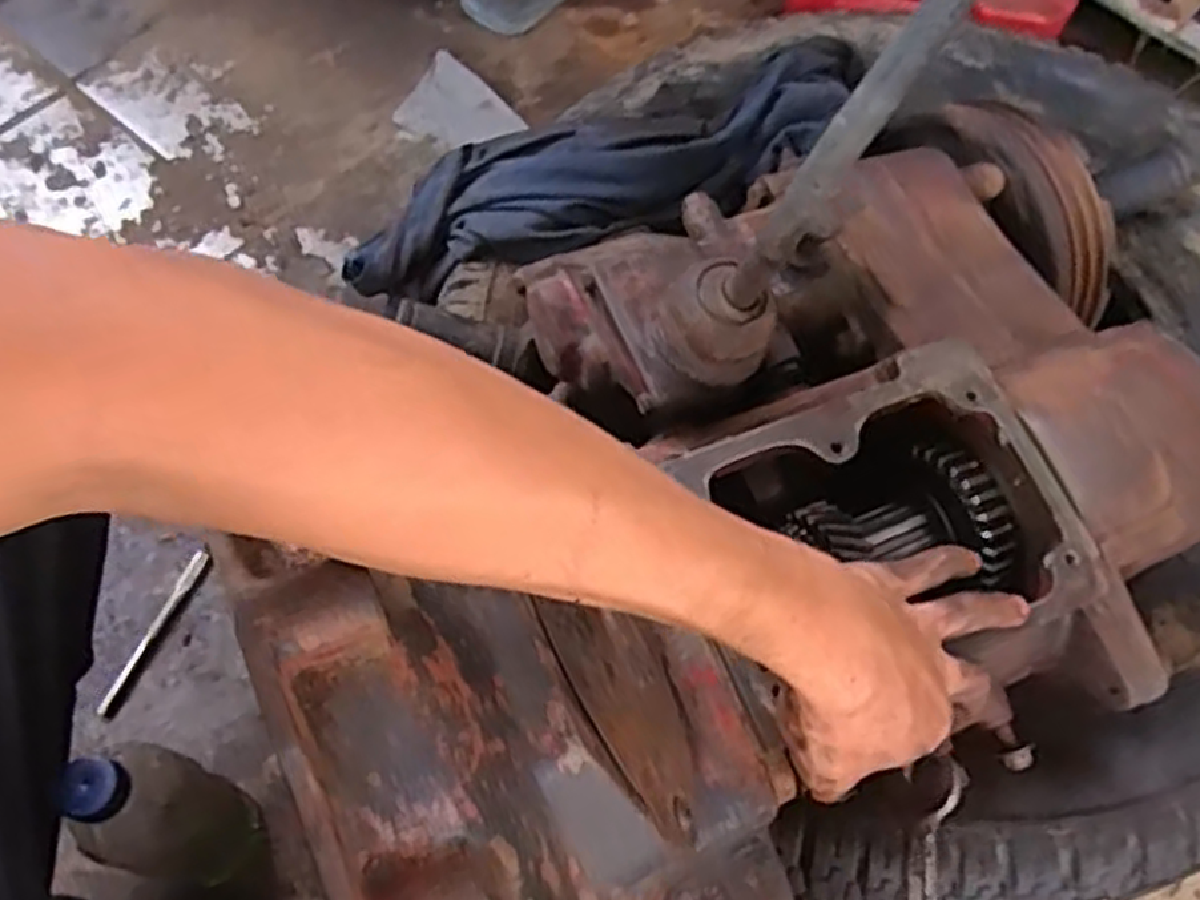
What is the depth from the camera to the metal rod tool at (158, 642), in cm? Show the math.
Edge pixels: (208, 551), (102, 723)
Actual size parallel to the image plane ≈ 15.7 cm
Apparent size = √((208 − 102)² + (723 − 551)²) = 202 px
Focal length ≈ 970 px
Distance = focal length × actual size / apparent size = 970 × 15.7 / 202 = 75.4 cm
